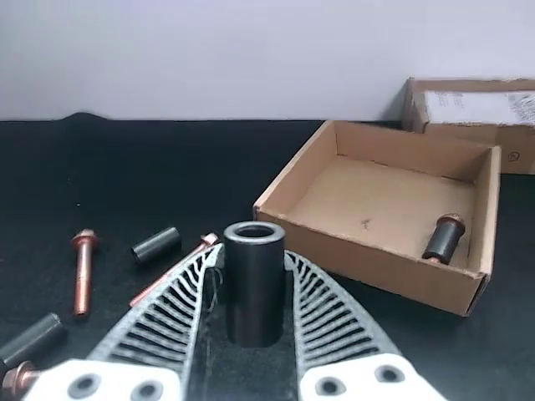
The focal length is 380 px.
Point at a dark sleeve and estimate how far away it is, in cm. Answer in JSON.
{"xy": [252, 283], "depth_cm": 11.8}
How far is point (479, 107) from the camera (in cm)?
37.0
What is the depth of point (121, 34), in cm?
43.7
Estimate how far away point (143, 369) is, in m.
0.07
